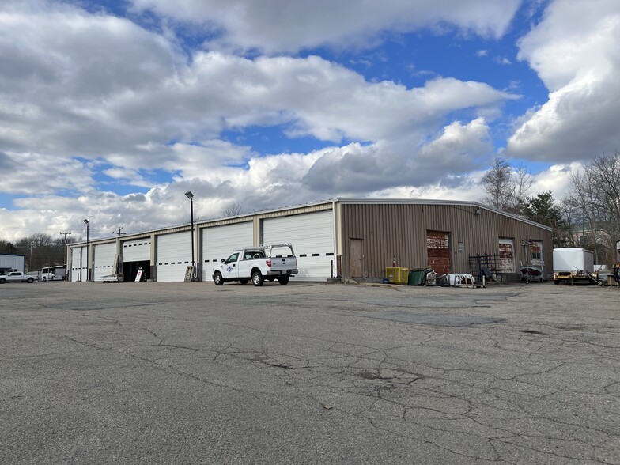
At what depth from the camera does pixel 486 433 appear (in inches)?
153

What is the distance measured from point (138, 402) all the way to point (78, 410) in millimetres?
535

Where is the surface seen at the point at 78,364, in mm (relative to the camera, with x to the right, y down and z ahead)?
(-3047, 1734, 6309)

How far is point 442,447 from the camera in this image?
3637mm

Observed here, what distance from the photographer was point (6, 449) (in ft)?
11.8

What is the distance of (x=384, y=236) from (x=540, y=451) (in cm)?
2446

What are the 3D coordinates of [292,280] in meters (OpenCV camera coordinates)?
(-1.02, 2.86, 28.59)

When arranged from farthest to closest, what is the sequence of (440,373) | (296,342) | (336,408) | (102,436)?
(296,342)
(440,373)
(336,408)
(102,436)

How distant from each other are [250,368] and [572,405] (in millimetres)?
3617

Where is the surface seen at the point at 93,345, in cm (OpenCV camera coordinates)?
(-343, 179, 760)

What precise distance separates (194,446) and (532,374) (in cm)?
413

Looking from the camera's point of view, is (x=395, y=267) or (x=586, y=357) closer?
(x=586, y=357)

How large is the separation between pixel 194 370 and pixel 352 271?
20.8m

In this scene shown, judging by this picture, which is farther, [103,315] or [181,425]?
[103,315]

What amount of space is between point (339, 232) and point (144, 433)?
884 inches

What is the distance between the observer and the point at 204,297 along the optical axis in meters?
17.4

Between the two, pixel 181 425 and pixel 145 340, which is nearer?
pixel 181 425

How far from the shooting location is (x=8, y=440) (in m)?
3.77

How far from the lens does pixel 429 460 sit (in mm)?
3400

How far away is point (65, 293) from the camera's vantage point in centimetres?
2098

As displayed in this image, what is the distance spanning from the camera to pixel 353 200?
26.7m

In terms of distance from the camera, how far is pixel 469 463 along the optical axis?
337 centimetres

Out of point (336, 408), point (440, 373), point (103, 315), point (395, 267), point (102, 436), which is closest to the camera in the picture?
point (102, 436)
